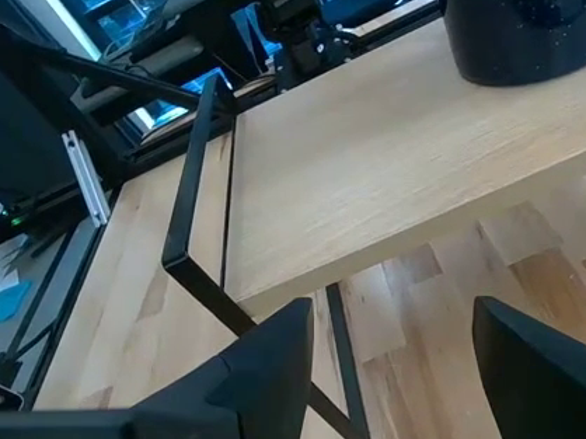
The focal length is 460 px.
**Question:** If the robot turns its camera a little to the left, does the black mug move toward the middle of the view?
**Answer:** no

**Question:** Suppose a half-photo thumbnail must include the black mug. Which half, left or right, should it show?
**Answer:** right

